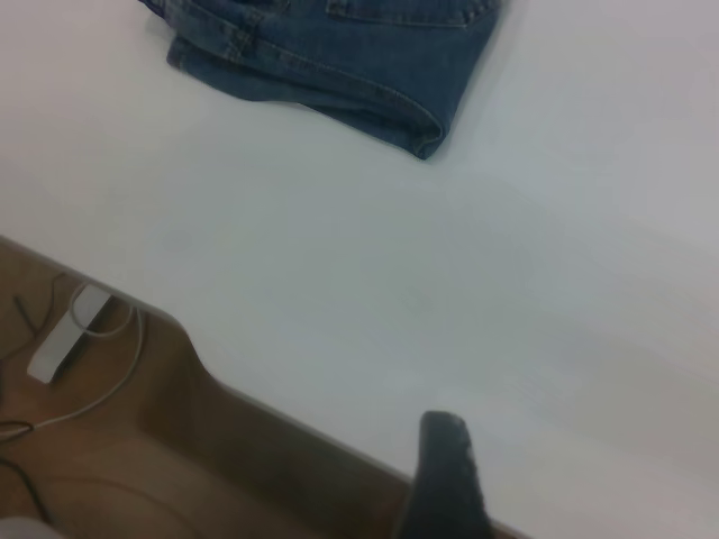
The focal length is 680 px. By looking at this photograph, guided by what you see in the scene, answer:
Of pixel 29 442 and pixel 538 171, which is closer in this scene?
pixel 538 171

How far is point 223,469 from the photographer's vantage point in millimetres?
1321

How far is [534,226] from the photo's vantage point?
46.6cm

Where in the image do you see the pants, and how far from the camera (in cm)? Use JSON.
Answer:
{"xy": [338, 57], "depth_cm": 52.8}

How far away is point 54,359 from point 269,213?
1.118 metres

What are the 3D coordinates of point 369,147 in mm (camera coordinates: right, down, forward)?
(12, -95, 506)

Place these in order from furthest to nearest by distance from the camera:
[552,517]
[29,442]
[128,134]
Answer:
[29,442]
[128,134]
[552,517]

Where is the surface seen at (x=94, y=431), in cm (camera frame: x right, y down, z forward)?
(-52.0, 31.6, 138.7)

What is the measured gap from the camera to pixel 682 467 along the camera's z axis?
39.2cm

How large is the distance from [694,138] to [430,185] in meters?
0.186

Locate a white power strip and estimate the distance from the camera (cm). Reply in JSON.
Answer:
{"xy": [62, 343], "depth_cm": 144.9}

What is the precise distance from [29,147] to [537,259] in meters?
0.401

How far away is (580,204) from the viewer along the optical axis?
470mm

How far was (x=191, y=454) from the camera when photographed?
4.401ft

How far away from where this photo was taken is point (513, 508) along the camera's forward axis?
1.285 ft

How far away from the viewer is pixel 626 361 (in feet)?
1.382

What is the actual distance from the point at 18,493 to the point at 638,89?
1336mm

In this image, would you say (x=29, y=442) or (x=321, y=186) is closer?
(x=321, y=186)

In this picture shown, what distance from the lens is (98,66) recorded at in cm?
57.8
